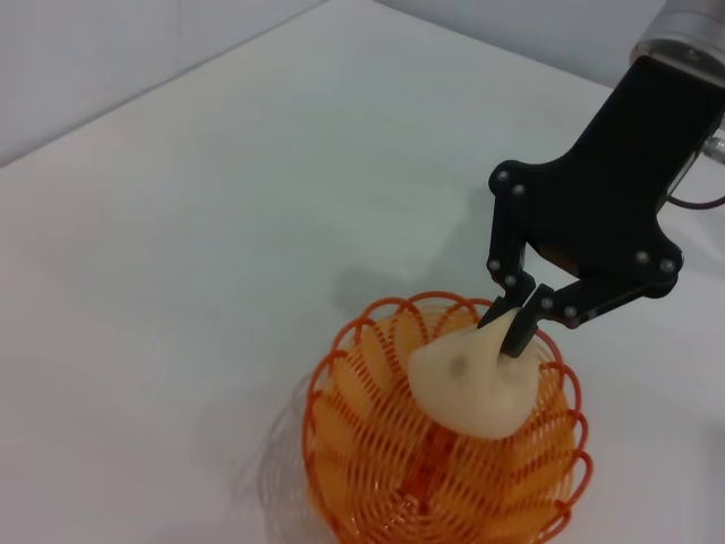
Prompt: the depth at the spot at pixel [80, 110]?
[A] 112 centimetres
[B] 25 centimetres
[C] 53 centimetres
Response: [C] 53 centimetres

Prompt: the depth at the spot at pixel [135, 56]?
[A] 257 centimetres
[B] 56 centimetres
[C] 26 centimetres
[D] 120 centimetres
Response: [B] 56 centimetres

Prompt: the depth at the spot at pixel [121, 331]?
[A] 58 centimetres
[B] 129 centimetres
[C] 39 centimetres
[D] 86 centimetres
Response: [C] 39 centimetres

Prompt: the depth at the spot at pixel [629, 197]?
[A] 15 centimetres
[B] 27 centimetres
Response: [B] 27 centimetres

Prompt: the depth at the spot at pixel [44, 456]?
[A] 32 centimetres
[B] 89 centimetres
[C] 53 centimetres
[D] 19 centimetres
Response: [A] 32 centimetres

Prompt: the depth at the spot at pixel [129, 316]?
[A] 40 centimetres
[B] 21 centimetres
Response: [A] 40 centimetres

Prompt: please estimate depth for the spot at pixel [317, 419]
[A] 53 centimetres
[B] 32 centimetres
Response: [B] 32 centimetres

